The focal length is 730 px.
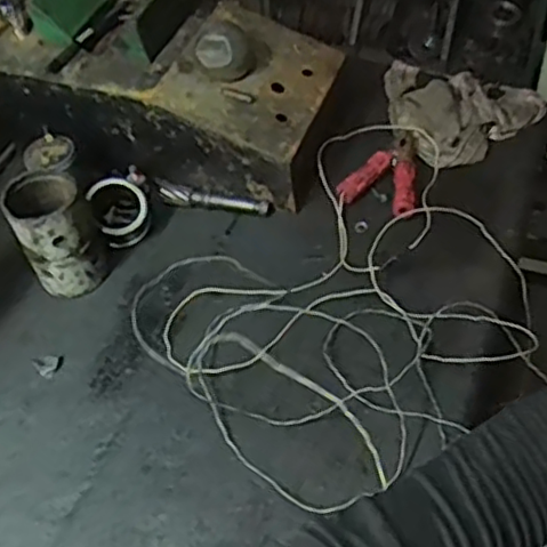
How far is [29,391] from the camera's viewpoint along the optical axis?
684 millimetres

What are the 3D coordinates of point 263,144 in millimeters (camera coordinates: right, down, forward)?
(-9, -126, 743)

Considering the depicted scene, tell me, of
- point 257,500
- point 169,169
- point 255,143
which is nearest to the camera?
point 257,500

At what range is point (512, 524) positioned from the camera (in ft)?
1.06

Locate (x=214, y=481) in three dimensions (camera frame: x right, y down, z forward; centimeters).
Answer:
(-5.0, 17.5, 60.7)

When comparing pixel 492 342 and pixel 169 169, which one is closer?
pixel 492 342

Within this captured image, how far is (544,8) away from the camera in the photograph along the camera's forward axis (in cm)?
146.9

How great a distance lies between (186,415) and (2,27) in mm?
513

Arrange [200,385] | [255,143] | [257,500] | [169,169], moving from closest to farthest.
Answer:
[257,500] → [200,385] → [255,143] → [169,169]

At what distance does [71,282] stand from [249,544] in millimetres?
316

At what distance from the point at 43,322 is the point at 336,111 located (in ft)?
1.25

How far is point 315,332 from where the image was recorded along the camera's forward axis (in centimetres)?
68.5

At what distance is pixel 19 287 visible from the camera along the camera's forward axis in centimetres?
75.9

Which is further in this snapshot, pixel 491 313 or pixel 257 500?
pixel 491 313

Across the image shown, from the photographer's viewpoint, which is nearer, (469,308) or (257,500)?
(257,500)

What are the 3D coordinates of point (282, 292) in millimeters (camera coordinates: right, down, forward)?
(9, 19, 700)

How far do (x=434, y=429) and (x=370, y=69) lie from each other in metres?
0.50

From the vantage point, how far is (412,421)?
0.62 meters

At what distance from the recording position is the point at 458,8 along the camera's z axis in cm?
156.4

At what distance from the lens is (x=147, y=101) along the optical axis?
0.75m

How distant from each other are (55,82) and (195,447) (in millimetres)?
405

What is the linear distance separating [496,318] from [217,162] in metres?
0.33

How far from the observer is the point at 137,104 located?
762 millimetres
